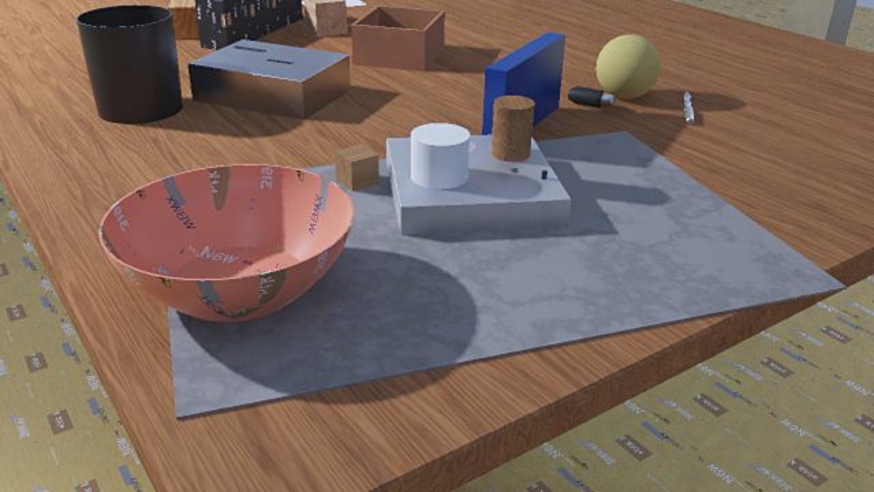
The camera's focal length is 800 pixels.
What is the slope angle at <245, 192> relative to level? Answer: 61°
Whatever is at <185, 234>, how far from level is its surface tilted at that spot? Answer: 49°
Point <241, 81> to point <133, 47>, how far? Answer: 11 centimeters
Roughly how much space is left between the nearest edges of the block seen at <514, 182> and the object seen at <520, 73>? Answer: 1 centimeter
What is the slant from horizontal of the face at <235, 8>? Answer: 90°
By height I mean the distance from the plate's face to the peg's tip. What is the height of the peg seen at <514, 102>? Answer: 5 centimeters
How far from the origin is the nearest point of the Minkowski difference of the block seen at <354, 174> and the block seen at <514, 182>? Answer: 1 centimeter
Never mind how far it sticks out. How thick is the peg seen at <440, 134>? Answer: 4 centimeters
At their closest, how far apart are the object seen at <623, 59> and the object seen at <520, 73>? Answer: 5 centimeters
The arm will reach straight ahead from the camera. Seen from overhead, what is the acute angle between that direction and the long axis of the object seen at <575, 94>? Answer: 64°
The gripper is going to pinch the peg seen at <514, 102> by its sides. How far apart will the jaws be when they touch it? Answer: 3 centimeters
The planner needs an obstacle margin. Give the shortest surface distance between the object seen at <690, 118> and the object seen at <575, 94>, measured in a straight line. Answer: 7 centimeters
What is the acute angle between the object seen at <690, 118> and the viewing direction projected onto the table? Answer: 13°
